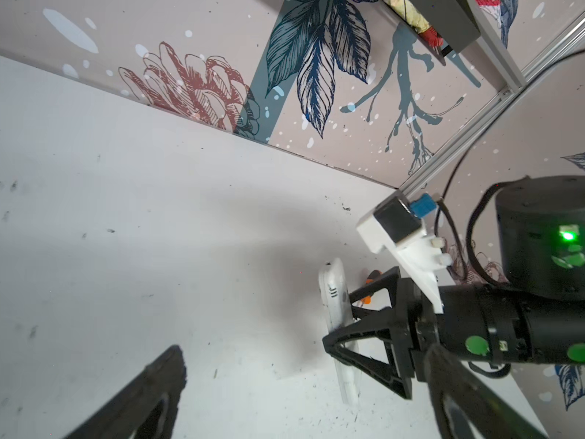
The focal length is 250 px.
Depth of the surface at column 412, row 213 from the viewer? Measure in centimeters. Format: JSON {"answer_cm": 18.8}
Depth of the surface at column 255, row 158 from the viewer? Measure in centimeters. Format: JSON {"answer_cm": 52.4}
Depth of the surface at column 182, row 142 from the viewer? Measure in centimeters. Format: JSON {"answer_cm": 44.1}
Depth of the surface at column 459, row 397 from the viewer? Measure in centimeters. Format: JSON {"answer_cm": 7.4}
